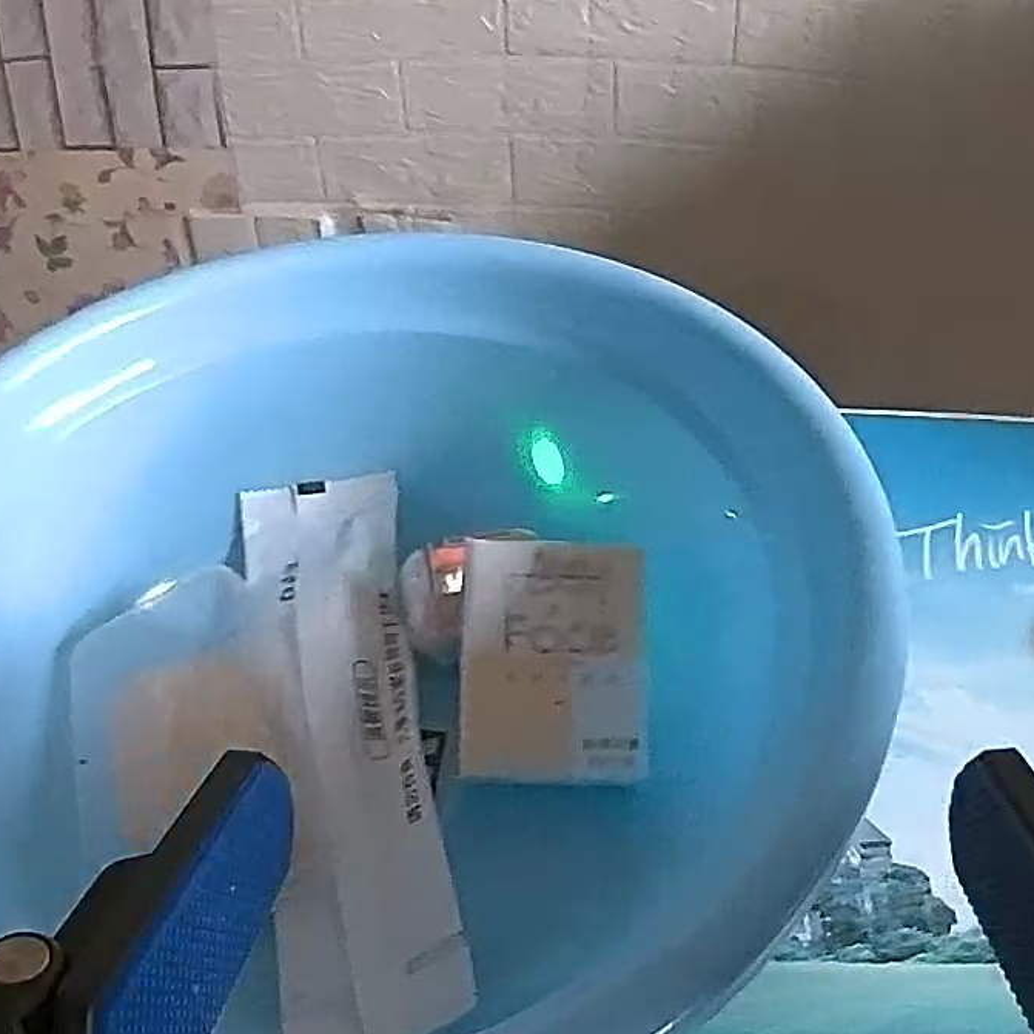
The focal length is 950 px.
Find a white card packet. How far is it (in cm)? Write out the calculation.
Location: (553, 661)
Endpoints: (552, 782), (556, 543)
Size in pixels = √((556 − 552)² + (782 − 543)²) = 239 px
Real size ≈ 6.0 cm
Distance = focal length × real size ÷ size in pixels = 950 × 6.0 ÷ 239 = 23.8 cm
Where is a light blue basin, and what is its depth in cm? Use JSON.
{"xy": [6, 538], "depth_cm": 22.5}
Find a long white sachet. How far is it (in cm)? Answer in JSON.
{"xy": [361, 754], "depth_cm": 23.5}
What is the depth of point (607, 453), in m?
0.273
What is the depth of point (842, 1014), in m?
0.197
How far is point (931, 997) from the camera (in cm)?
19.8
